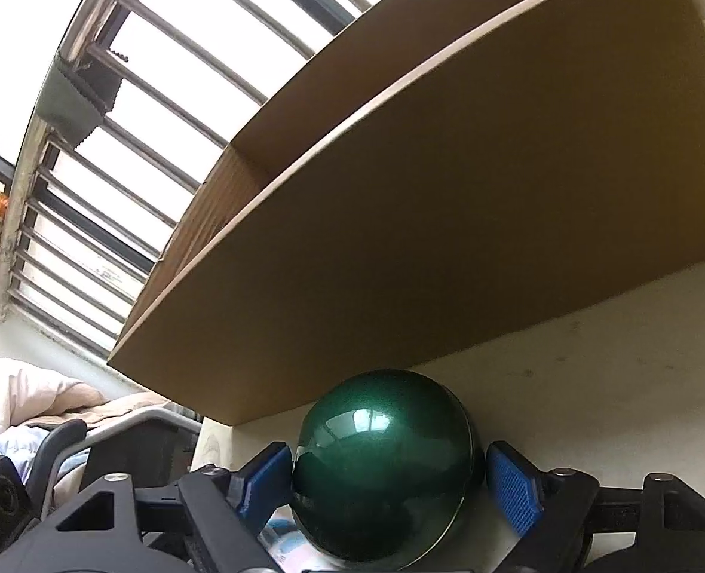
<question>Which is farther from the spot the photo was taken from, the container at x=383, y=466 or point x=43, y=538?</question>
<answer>container at x=383, y=466</answer>
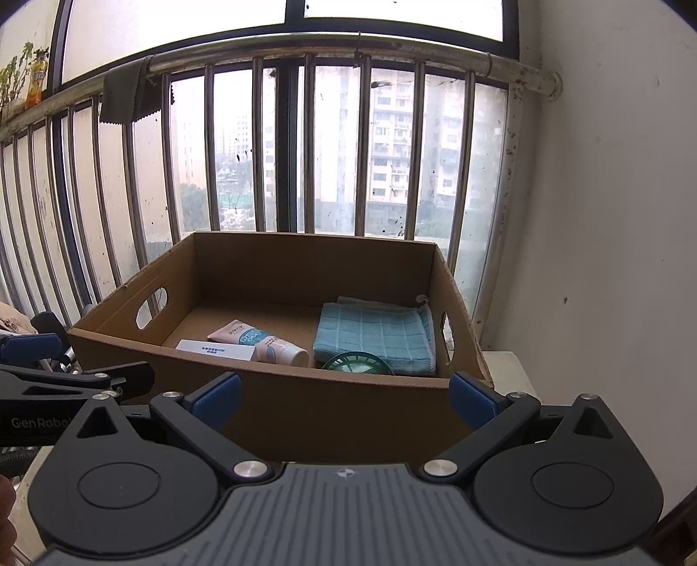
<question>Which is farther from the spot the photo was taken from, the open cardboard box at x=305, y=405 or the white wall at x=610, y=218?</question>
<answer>white wall</answer>
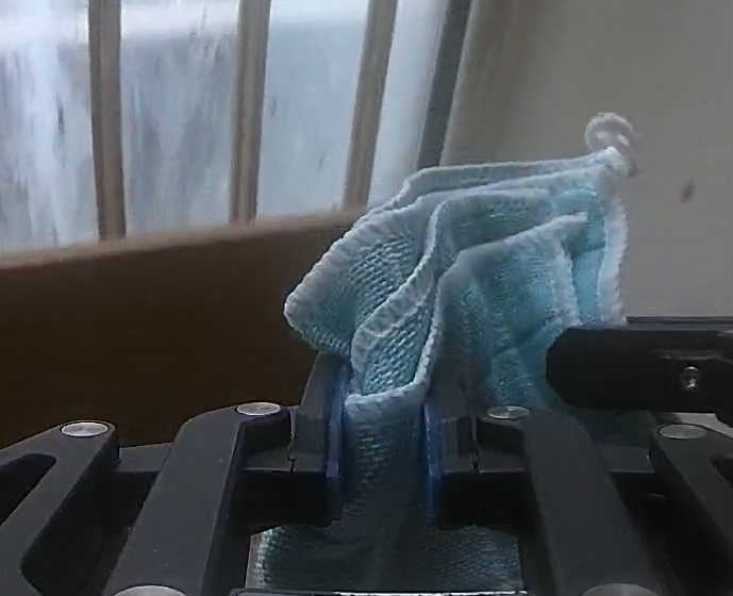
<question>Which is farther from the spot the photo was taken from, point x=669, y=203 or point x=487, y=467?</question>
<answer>point x=669, y=203</answer>
